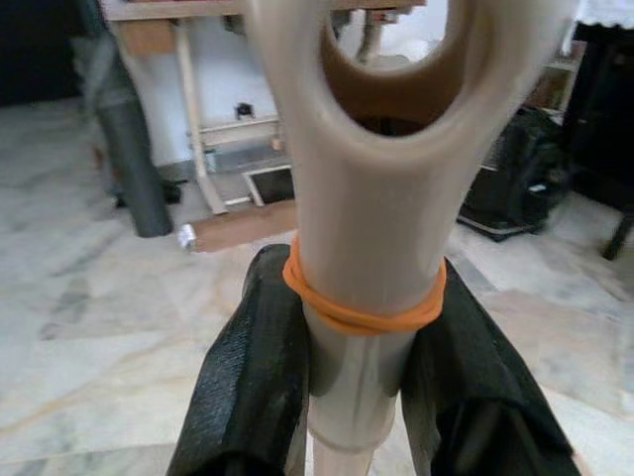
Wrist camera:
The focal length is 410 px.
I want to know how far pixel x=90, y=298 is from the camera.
111.1 cm

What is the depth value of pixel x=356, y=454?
10.2 cm

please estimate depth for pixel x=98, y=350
97.2 cm

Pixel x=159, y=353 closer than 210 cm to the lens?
yes

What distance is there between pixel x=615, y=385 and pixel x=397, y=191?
109.8 cm

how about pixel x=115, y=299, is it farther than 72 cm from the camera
yes

